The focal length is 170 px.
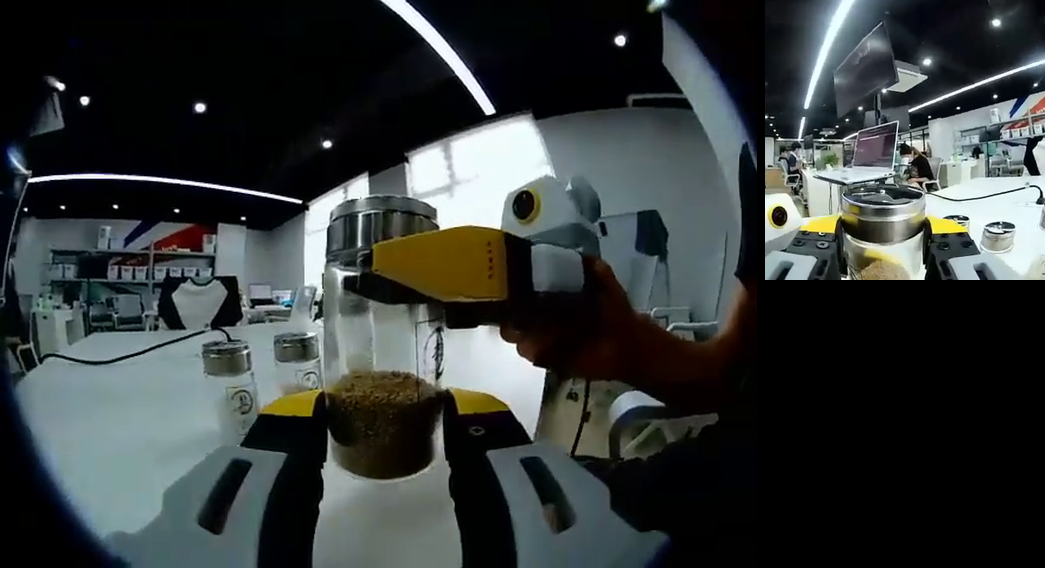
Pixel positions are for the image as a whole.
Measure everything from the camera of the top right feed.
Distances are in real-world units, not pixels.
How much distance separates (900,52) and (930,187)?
8.291 ft

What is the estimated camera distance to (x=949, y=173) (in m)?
3.392

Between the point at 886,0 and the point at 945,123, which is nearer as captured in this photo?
the point at 886,0

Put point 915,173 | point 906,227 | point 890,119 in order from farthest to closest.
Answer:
1. point 915,173
2. point 890,119
3. point 906,227

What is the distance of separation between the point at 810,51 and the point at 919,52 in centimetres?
210.5

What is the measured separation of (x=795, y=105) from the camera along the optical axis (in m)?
4.385

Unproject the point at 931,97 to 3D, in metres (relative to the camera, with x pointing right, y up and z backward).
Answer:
(0.842, 1.311, -5.053)

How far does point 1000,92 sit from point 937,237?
18.919ft

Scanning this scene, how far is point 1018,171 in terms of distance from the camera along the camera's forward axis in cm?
327.0

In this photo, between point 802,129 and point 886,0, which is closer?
point 886,0

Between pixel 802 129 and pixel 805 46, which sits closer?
pixel 805 46

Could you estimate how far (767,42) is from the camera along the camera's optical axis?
1.805 meters

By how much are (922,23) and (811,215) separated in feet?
10.592

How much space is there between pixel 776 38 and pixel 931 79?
11.869 ft

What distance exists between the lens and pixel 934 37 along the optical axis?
2613mm

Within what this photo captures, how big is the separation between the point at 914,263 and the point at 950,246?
3.5 cm

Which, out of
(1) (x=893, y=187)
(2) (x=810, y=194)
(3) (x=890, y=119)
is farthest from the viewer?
(3) (x=890, y=119)

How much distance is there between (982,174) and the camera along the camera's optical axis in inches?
152.63

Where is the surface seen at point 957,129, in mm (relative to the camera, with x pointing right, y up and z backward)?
(1776, 358, -5427)

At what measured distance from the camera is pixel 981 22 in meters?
2.106

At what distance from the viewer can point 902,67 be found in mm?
2938

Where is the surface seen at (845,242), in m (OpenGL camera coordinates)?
(-0.035, -0.064, -0.085)

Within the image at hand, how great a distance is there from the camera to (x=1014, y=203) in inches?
17.60
